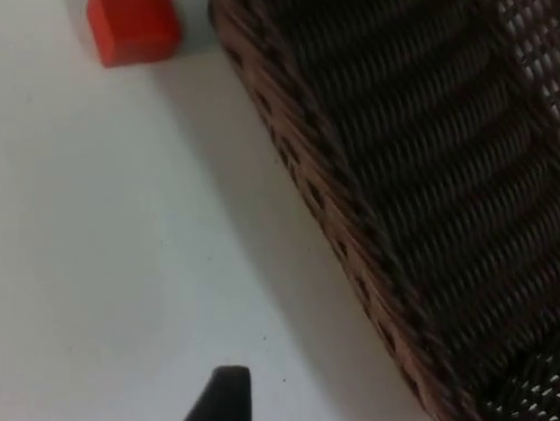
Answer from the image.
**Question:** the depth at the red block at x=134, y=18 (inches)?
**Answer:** 11.3 in

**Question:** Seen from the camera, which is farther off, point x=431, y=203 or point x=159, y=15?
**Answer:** point x=431, y=203

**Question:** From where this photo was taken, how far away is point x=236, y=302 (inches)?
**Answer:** 12.0 in

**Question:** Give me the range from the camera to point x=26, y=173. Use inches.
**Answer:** 11.1 in

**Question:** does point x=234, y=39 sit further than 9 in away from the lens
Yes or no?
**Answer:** yes

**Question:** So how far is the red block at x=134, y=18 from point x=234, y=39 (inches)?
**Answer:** 1.7 in

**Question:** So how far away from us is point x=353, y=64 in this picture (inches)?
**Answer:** 13.5 in

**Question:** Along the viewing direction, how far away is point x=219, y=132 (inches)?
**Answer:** 12.5 in

